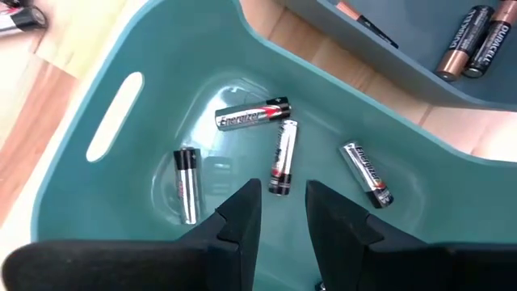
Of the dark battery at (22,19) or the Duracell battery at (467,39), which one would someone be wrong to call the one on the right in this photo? The dark battery.
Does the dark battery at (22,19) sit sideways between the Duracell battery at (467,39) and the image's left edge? Yes.
